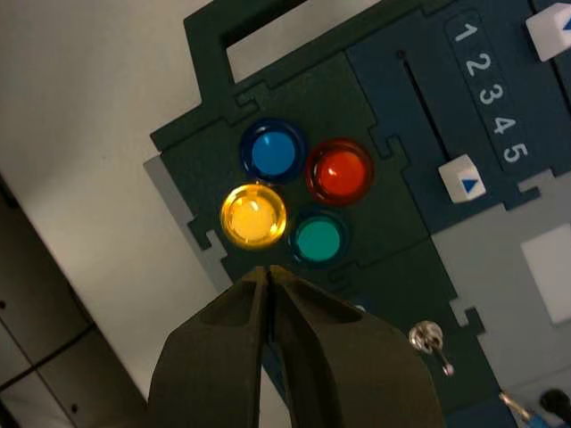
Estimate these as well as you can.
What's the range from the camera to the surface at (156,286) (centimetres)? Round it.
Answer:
29cm
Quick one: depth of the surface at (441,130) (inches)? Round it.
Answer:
7in
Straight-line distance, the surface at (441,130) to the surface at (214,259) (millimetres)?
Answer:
125mm
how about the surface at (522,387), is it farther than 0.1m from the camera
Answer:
yep
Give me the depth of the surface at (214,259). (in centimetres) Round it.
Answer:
19cm
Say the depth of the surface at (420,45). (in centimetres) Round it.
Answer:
17cm
